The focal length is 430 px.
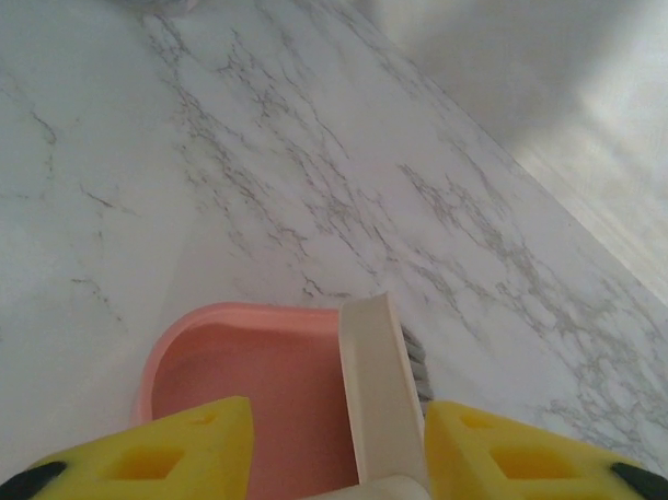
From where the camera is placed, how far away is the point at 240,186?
23.6 cm

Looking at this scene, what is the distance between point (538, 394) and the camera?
0.933 feet

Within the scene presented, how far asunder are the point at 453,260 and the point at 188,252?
0.188m

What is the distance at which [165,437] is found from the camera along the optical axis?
71 millimetres

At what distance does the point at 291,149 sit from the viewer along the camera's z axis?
275mm

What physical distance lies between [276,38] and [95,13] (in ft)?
0.422

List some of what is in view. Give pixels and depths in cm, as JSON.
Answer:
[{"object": "brush", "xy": [370, 382], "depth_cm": 15.7}]

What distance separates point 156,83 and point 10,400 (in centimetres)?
17.5

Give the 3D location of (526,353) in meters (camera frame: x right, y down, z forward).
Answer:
(0.135, 0.073, 0.299)

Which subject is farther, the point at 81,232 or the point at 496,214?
the point at 496,214

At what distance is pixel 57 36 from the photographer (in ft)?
0.725

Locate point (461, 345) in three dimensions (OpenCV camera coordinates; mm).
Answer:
(80, 59, 267)

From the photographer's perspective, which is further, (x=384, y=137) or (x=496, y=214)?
(x=496, y=214)

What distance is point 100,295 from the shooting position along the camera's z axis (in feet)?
0.554

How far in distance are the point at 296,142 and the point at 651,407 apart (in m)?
0.363

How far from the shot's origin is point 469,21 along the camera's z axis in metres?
0.402

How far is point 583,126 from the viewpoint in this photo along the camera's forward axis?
1.359 ft

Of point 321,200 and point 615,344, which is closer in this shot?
point 321,200
